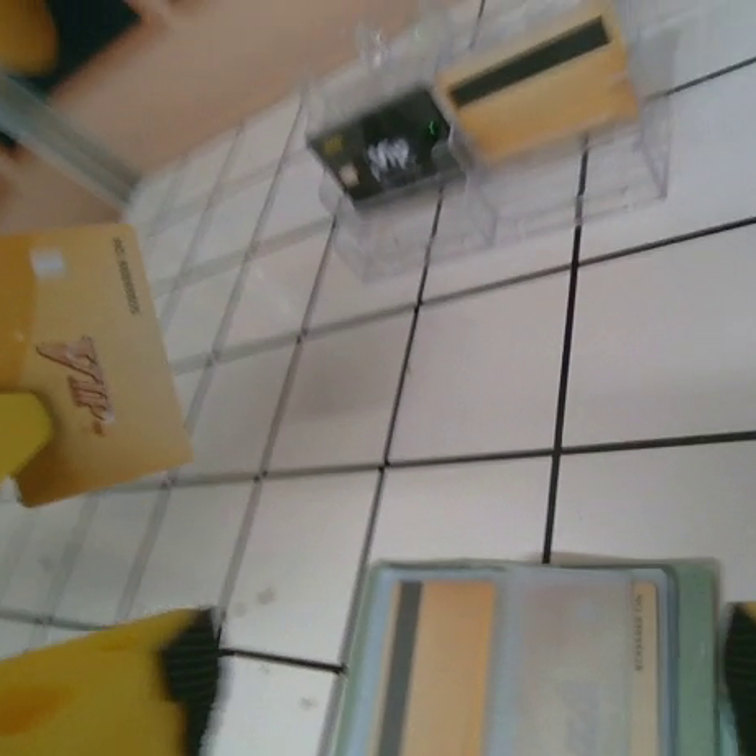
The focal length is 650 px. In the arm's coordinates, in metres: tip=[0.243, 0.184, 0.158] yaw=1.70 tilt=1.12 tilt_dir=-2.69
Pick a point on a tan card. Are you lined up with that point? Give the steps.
Tan card: pixel (71, 372)
Going straight down, the gripper lands at: (741, 724)
Offset right in the picture ≈ -0.146 m
Offset up in the picture ≈ 0.100 m
Picture right, in the arm's axes = (cos(yaw), sin(yaw)) = (cos(1.70), sin(1.70)) = (-0.129, 0.992)
Picture up, in the arm's axes = (-sin(yaw), cos(yaw)) = (-0.992, -0.129)
Move = offset right · picture right + offset up · picture up = -0.146 · (-0.129, 0.992) + 0.100 · (-0.992, -0.129) = (-0.080, -0.158) m
Target = tip + move = (0.243, 0.184) + (-0.080, -0.158) = (0.163, 0.026) m
Distance to move = √((-0.080)² + (-0.158)²) = 0.177 m
Lined up (within 0.02 m)? 0.177 ≥ 0.02, so no
